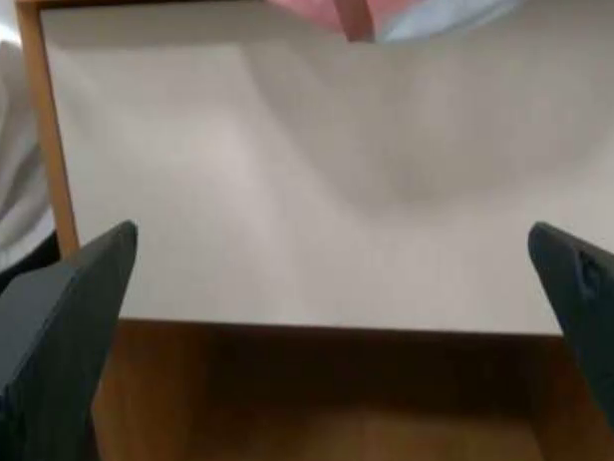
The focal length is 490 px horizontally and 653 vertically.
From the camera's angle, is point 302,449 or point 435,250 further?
point 302,449

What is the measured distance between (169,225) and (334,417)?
326 millimetres

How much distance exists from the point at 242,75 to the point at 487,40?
11.9 centimetres

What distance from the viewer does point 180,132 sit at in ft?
0.861

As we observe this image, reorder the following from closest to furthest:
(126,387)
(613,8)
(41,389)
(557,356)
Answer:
(41,389)
(613,8)
(126,387)
(557,356)

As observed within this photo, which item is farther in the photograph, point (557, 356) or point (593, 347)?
point (557, 356)

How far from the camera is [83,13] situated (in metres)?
0.244

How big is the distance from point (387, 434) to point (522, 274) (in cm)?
29.2

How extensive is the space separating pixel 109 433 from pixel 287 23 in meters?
0.244

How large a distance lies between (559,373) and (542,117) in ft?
0.942

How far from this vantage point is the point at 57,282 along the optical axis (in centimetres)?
9.8

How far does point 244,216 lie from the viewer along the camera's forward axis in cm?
27.6

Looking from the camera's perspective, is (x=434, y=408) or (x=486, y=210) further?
(x=434, y=408)

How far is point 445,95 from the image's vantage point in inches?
9.61

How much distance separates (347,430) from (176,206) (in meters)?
0.328

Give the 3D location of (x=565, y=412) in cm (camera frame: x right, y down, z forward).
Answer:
(23.2, 12.2, 44.7)

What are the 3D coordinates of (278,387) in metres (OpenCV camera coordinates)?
(-0.034, 0.139, 0.581)

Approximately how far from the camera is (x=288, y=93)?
0.250 metres

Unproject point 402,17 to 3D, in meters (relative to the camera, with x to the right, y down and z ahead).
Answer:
(0.031, -0.052, 0.161)

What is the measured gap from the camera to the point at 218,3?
9.35 inches

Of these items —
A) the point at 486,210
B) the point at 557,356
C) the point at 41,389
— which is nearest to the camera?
the point at 41,389

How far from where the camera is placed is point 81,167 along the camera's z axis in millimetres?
274

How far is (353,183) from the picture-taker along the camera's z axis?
0.865ft
